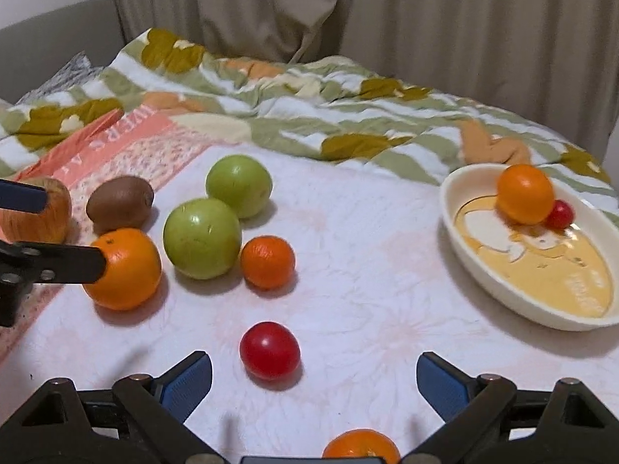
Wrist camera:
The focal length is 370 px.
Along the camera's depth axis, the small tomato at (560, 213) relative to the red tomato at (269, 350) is farther.
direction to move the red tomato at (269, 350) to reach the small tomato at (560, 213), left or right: right
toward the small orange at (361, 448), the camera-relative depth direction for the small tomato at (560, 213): closer
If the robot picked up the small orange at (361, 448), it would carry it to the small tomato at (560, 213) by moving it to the right in the frame.
